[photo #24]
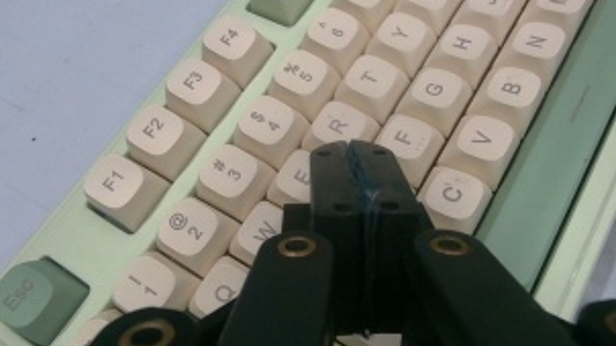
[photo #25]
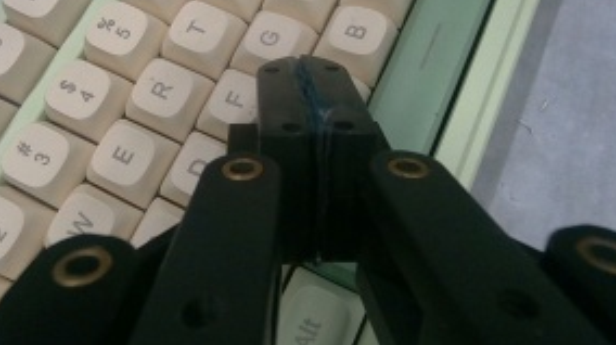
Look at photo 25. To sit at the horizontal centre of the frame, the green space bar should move left.
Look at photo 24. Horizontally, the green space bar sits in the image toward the right.
